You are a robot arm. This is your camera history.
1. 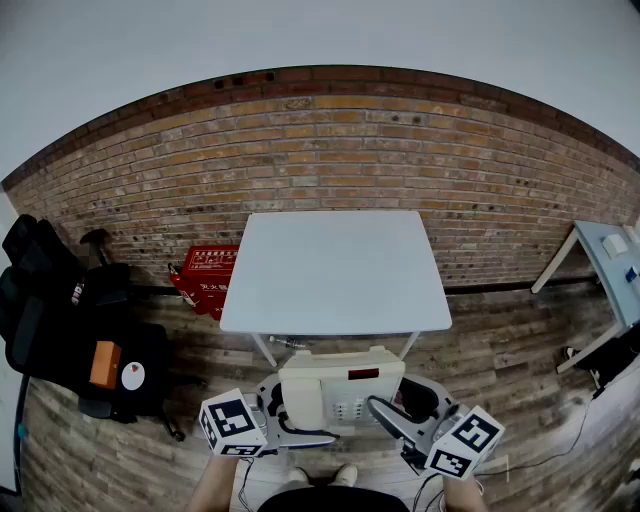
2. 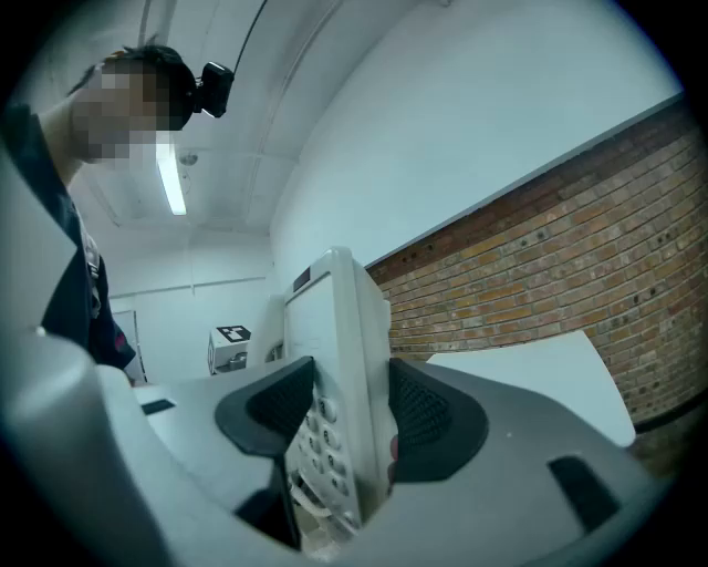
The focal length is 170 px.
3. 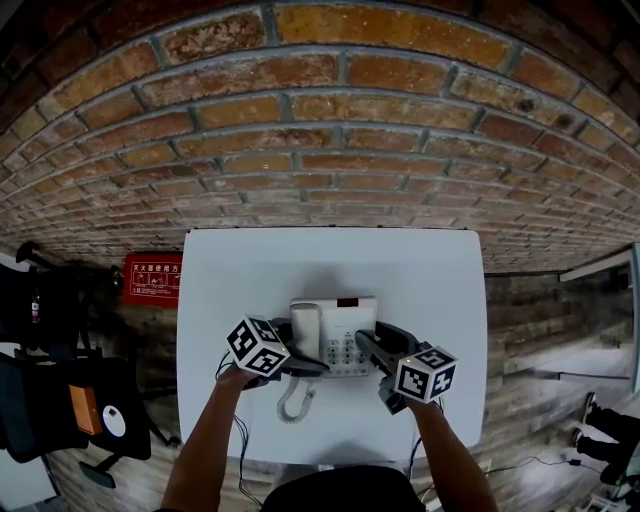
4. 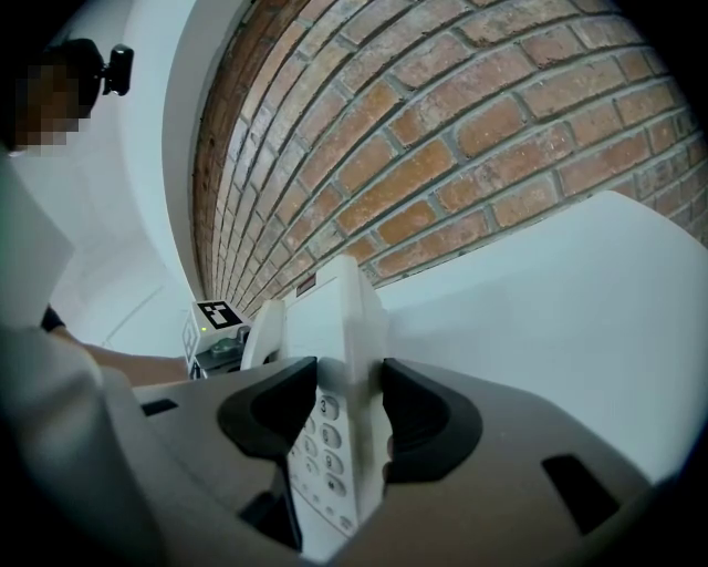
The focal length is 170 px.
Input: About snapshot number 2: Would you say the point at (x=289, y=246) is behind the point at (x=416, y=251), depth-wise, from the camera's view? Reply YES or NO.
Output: YES.
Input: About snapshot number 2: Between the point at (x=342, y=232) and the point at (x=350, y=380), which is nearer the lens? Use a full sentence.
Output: Between the point at (x=342, y=232) and the point at (x=350, y=380), the nearer to the camera turns out to be the point at (x=350, y=380).
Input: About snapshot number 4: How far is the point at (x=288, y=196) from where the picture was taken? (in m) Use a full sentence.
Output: In camera coordinates, the point at (x=288, y=196) has a depth of 0.340 meters.
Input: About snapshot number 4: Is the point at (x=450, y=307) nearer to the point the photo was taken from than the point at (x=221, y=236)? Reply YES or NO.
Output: YES.
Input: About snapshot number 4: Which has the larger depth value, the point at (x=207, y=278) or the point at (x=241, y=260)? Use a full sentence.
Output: When the point at (x=207, y=278) and the point at (x=241, y=260) are compared by camera distance, the farther is the point at (x=207, y=278).
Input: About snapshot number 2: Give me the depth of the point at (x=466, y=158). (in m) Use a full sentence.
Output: The depth of the point at (x=466, y=158) is 0.563 meters.
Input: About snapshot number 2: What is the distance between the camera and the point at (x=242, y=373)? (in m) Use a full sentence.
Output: The distance from the camera to the point at (x=242, y=373) is 0.063 meters.
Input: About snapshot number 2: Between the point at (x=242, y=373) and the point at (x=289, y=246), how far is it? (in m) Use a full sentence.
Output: distance from the point at (x=289, y=246) to the point at (x=242, y=373) is roughly 2.375 meters
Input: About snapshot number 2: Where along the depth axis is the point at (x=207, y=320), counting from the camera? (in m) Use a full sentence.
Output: The point at (x=207, y=320) appears at a camera distance of 2.016 meters.
